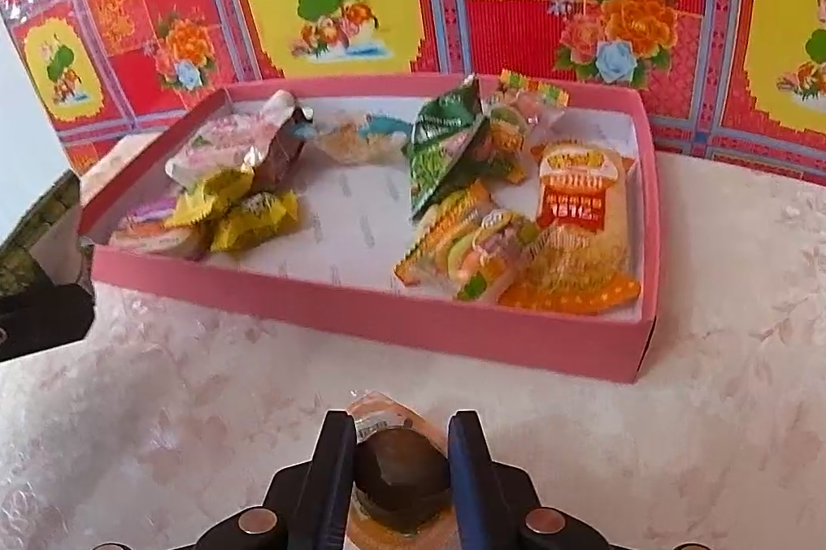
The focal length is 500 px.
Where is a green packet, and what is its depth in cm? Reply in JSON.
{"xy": [451, 149], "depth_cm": 21.2}
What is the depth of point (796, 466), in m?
0.118
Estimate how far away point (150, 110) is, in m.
0.358
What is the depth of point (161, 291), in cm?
21.3
